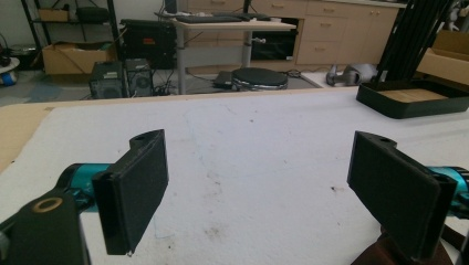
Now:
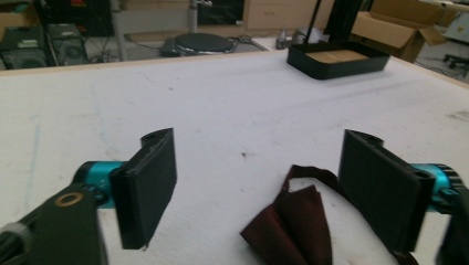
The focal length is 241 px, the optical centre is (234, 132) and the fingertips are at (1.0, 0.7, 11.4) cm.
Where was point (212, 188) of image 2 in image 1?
[309, 218]
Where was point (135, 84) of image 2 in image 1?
[219, 115]
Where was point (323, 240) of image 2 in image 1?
out of view
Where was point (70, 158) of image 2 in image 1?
[179, 177]
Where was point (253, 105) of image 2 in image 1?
[332, 140]
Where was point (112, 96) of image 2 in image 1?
[202, 125]
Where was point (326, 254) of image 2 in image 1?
out of view
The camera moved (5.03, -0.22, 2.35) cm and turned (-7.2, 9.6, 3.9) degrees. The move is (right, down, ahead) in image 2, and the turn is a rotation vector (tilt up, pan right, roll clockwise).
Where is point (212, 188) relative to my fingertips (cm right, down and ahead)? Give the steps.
In image 1: (309, 218)
Lens distortion: small
Without the rotation = (309, 218) rotated by (7.2, -9.6, -3.9) degrees = (269, 179)
Shift in x = 269 - 212 = 57 px
Pixels from centre = 269 - 234 = 35 px
Depth = (focal length * move right - pixels from centre * move ahead) / shift = (241 * 5.03 - 35 * 2.35) / 57 = (1212.23 - 82.25) / 57 = 1129.98 / 57 = 19.8 cm
Right of the camera = (x - centre x) * depth / focal length = (212 - 234) * 19.8 / 241 = -1.8 cm
Down from the camera = (y - centre y) * depth / focal length = (188 - 132) * 19.8 / 241 = 4.6 cm
From the fingertips = (right, down, depth) - fingertips = (-1.8, 4.6, 19.8) - (1.0, 0.7, 11.4) = (-2.8, 3.9, 8.4) cm
Between the fingers? no
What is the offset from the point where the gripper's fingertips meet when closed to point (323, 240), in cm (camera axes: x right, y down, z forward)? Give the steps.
In image 1: out of view, so can't triangulate
Depth by eye ≈ 14.7 cm
Right of the camera = (x - centre x) * depth / focal length = (323 - 234) * 14.7 / 241 = 5.4 cm
Down from the camera = (y - centre y) * depth / focal length = (240 - 132) * 14.7 / 241 = 6.6 cm
From the fingertips = (right, down, depth) - fingertips = (5.4, 6.6, 14.7) - (1.0, 0.7, 11.4) = (4.4, 5.9, 3.3) cm
Between the fingers? no
